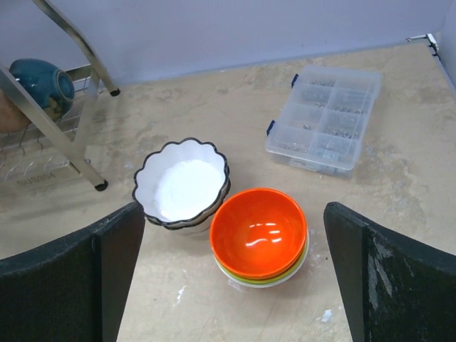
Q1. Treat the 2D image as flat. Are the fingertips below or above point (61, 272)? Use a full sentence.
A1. In the 2D image, the fingertips are above point (61, 272).

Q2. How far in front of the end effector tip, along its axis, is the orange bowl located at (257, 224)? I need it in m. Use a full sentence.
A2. For the fingertips to be even with the orange bowl located at (257, 224), the arm must advance 0.114 m.

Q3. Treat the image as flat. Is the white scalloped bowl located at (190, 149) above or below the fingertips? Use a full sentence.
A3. The white scalloped bowl located at (190, 149) appears above the fingertips in the image.

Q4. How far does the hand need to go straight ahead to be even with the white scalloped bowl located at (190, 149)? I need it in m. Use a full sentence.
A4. The white scalloped bowl located at (190, 149) lies ahead of the gripper tips, along the gripper axis, by 0.251 m.

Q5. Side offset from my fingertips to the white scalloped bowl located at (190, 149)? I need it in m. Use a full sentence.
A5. The left/right displacement of the white scalloped bowl located at (190, 149) relative to the tool tip is 0.071 m left.

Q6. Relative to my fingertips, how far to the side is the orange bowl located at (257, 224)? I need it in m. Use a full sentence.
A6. The lateral move that lines the hand up with the orange bowl located at (257, 224) is 0.027 m right.

